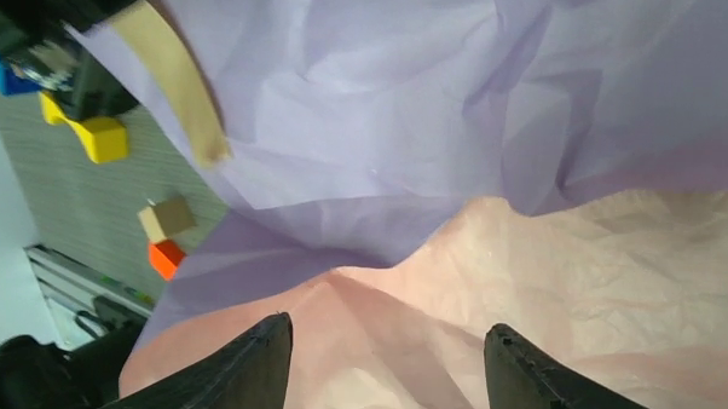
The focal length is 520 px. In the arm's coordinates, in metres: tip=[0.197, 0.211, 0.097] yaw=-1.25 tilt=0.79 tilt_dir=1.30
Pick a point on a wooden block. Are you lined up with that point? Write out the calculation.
Wooden block: pixel (167, 217)
Spot straight below the gripper: (522, 243)
Gap right in the picture ≈ -0.258 m
Gap up in the picture ≈ -0.050 m (measured in the arm's xy plane; from this camera angle, the point appears above the landing spot)
Picture right, in the arm's axes = (cos(yaw), sin(yaw)) = (cos(-1.25), sin(-1.25)) = (0.315, -0.949)
Picture up, in the arm's axes = (-sin(yaw), cos(yaw)) = (0.949, 0.315)
Move = gap right * picture right + gap up * picture up = -0.258 * (0.315, -0.949) + (-0.050) * (0.949, 0.315) = (-0.129, 0.229) m
New position = tip + move = (0.197, 0.211) + (-0.129, 0.229) = (0.068, 0.440) m
Length of the move = sqrt((-0.129)^2 + 0.229^2) = 0.263 m
Lined up (within 0.02 m)? 0.263 >= 0.02, so no
